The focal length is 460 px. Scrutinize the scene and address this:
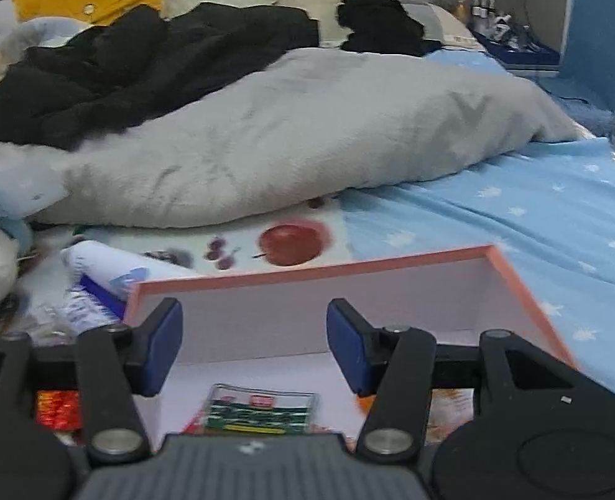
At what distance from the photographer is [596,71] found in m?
1.382

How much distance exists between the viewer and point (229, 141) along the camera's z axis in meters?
0.672

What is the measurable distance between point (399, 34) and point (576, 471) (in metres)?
1.379

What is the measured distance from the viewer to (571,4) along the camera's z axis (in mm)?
1400

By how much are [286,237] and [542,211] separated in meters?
0.394

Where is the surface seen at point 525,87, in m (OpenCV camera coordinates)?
(0.415, -0.287, 0.753)

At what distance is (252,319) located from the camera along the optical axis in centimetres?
42.7

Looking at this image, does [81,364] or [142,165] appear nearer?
[81,364]

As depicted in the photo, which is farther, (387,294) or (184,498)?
(387,294)

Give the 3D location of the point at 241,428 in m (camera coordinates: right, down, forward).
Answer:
(-0.054, 0.159, 0.384)

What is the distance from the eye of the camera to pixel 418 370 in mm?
82

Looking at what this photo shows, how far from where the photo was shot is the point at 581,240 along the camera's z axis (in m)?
0.585

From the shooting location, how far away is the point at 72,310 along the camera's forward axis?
460 mm

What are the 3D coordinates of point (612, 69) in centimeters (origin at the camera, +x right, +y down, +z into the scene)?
(112.1, -59.8, 130.2)

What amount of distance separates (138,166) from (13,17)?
1.713m

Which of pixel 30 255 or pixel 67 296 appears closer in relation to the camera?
pixel 67 296

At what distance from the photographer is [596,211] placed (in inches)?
25.22

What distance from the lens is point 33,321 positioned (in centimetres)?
41.9

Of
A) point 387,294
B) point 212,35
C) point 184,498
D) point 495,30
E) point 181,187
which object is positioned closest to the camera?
point 184,498

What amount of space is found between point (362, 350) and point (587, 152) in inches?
34.84

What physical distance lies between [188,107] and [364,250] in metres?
0.393

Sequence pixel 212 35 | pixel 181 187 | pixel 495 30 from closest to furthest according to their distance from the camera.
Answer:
pixel 181 187 < pixel 212 35 < pixel 495 30

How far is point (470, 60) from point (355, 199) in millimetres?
883
